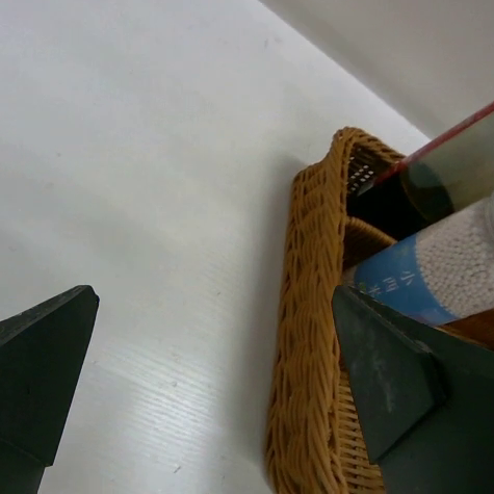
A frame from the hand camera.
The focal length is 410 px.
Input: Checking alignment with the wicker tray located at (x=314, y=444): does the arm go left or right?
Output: Right
